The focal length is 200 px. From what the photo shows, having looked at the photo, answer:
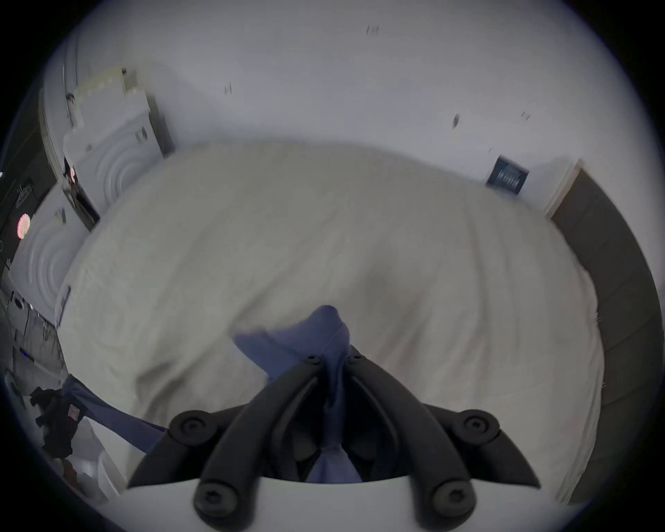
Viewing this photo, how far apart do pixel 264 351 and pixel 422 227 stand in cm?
37.2

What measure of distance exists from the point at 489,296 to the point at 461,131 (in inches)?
24.68

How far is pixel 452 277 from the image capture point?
310mm

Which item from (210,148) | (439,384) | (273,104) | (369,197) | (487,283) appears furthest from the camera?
(210,148)

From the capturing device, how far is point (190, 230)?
1.236ft

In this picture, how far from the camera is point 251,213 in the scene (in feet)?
1.33

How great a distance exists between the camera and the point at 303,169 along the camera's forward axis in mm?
532

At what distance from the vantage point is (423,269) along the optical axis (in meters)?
0.32

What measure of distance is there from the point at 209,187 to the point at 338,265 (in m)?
0.48

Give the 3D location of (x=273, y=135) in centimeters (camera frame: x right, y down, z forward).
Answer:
(-27.0, -59.3, 74.2)

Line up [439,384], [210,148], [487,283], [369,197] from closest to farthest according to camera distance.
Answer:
[439,384] → [487,283] → [369,197] → [210,148]

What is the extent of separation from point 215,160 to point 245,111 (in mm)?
307

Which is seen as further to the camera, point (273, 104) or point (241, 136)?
point (241, 136)

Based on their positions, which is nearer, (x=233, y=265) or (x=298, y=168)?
(x=233, y=265)

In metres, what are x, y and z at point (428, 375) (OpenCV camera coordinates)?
(0.132, 0.149, 0.222)

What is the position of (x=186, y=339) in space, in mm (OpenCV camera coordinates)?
(-228, 115, 239)

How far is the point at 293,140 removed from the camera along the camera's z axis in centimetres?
73.5

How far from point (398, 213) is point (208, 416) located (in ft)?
1.45

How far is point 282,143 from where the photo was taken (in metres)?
0.69

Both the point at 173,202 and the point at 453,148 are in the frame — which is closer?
the point at 173,202

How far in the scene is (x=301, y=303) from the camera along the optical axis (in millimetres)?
285

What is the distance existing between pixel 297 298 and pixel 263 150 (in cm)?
64.3

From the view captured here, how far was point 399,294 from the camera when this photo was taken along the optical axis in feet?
0.96
